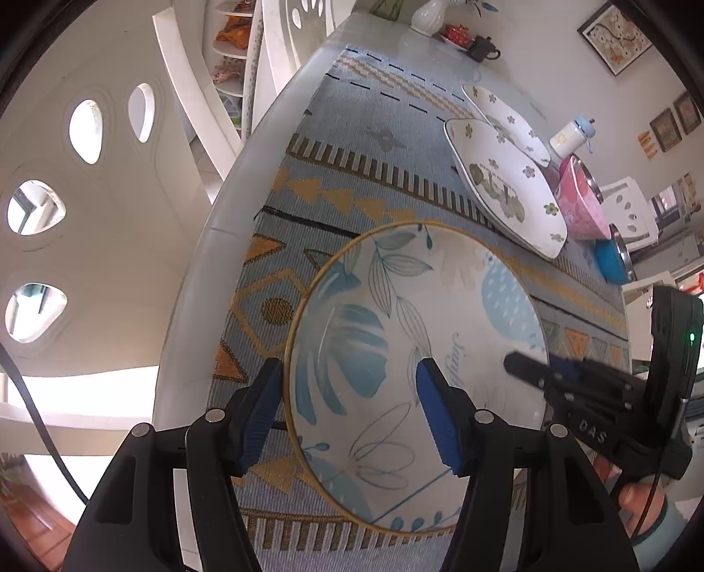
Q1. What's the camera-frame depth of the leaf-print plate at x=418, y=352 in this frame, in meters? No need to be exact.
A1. 0.17 m or so.

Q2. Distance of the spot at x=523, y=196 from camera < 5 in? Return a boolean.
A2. false

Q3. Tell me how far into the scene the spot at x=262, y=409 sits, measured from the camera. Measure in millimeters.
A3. It's 86 mm away.

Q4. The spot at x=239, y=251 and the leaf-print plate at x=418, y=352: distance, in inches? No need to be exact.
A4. Around 5 in, point to point.

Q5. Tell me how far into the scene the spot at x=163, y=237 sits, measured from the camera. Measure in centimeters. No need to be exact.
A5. Around 20 cm.

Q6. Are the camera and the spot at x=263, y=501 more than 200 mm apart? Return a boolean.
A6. false

